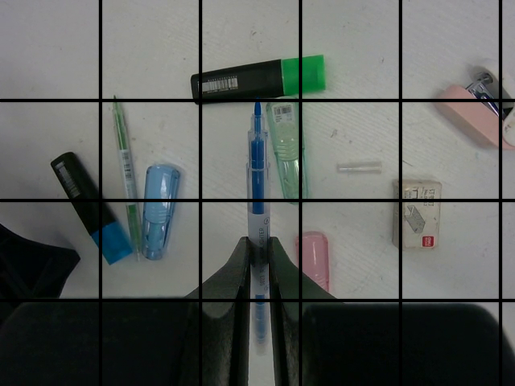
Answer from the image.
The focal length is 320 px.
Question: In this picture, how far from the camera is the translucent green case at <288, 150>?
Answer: Roughly 248 millimetres.

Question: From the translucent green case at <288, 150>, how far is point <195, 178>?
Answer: Roughly 85 millimetres.

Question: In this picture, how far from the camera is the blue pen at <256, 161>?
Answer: Roughly 120 millimetres.

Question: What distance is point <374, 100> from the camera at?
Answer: Roughly 247 millimetres.

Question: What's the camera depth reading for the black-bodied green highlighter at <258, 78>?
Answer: Roughly 239 millimetres.

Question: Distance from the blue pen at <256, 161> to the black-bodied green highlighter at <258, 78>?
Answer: Roughly 142 millimetres.

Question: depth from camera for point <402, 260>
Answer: Roughly 266 millimetres.

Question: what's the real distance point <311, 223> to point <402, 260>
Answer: Roughly 84 millimetres.

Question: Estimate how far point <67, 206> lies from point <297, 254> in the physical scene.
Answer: Roughly 217 millimetres.

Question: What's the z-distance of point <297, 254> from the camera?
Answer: Roughly 268 millimetres.

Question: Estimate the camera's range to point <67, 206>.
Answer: Roughly 292 millimetres.

